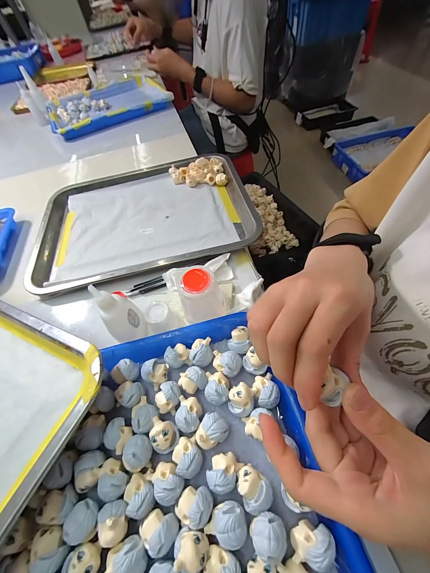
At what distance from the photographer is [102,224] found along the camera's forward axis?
0.408 meters

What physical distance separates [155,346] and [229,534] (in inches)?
6.14

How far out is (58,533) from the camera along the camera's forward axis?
174 mm

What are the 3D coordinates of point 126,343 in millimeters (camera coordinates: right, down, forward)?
(-94, 61, 249)

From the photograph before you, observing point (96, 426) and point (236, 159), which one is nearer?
point (96, 426)

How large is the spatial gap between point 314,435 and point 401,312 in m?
0.122

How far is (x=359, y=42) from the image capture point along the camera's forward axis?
1.871 metres

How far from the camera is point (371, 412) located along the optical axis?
0.130 metres

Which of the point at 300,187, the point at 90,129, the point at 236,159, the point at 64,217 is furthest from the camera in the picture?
the point at 300,187

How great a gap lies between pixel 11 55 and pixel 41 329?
1384 mm

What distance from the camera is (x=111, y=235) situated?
39.1 cm

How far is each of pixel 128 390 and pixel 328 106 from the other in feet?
8.768

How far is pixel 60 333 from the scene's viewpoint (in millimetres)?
235

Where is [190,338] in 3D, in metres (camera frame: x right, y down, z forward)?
(-0.026, 0.056, 0.252)

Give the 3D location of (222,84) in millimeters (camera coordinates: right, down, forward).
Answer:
(24, -640, 737)

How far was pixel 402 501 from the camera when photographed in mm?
121

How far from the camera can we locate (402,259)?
204 millimetres

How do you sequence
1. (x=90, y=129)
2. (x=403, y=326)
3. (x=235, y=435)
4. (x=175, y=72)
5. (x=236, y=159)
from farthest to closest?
(x=236, y=159)
(x=175, y=72)
(x=90, y=129)
(x=235, y=435)
(x=403, y=326)

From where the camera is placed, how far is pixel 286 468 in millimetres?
141

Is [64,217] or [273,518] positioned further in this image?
[64,217]

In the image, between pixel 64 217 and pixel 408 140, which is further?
pixel 64 217

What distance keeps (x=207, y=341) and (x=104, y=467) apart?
0.135 metres

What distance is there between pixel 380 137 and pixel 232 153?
1336mm
